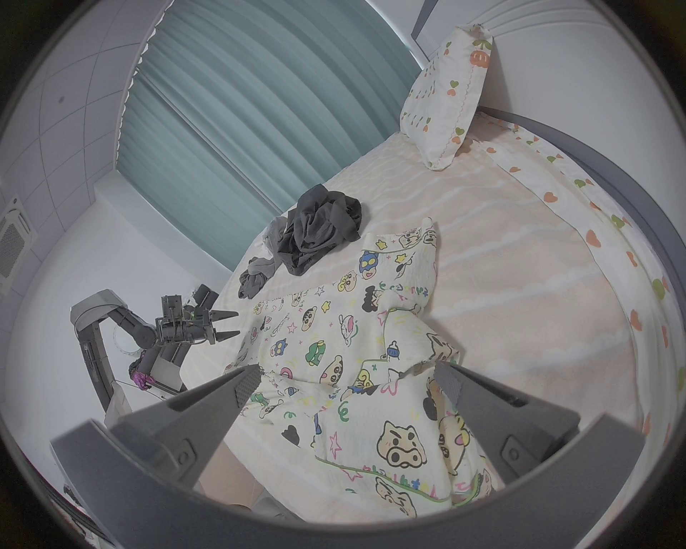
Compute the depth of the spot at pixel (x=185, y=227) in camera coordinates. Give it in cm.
About 208 cm.
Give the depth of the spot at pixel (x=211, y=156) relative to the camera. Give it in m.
Roughly 1.35 m.
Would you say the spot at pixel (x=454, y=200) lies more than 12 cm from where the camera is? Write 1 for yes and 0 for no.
1
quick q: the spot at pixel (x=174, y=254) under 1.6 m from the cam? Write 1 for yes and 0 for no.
0
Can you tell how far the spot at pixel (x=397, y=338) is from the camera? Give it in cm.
18 cm or so.
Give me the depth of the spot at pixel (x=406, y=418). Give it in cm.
12 cm.
